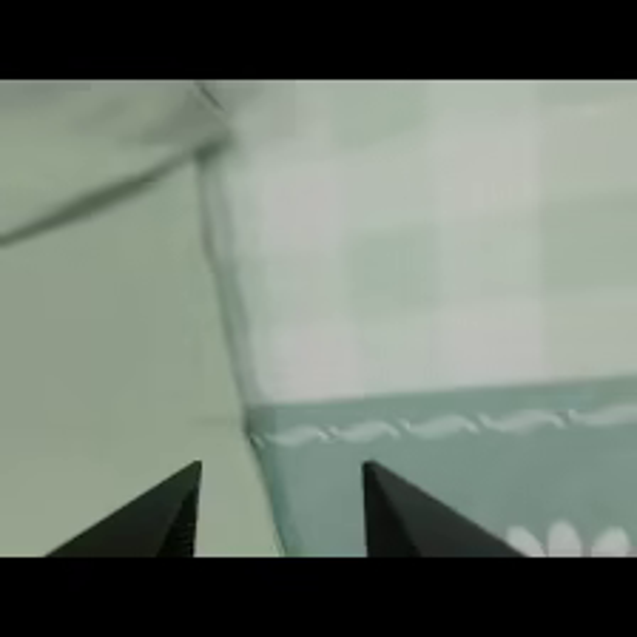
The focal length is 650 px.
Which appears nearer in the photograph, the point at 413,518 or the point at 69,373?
the point at 413,518

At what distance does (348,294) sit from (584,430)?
12.3 centimetres

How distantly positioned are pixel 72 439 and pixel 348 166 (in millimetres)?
240

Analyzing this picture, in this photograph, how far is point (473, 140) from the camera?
275mm

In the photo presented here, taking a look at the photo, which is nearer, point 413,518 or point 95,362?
point 413,518

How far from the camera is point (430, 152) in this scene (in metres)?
0.282

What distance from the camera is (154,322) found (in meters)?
0.361

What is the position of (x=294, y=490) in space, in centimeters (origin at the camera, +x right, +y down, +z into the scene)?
(1.0, 7.5, 35.9)

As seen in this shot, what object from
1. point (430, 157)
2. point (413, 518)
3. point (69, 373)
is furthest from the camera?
point (69, 373)

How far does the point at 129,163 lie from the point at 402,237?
0.480 feet

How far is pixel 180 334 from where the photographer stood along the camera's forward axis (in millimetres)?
357

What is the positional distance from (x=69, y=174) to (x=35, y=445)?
0.176 metres

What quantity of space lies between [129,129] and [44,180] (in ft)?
0.204

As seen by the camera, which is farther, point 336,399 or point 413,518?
point 336,399

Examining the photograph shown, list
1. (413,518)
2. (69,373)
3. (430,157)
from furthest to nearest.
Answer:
1. (69,373)
2. (430,157)
3. (413,518)

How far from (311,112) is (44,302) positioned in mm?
194

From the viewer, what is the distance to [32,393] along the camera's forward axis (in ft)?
1.344

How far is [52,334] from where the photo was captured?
39.0 centimetres

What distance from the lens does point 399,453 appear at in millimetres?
329

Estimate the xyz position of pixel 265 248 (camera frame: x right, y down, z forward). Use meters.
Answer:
(-0.005, -0.052, 0.324)

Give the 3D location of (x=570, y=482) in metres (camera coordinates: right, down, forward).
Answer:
(0.136, 0.059, 0.302)

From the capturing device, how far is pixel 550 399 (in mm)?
294

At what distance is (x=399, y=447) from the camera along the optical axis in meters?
0.328
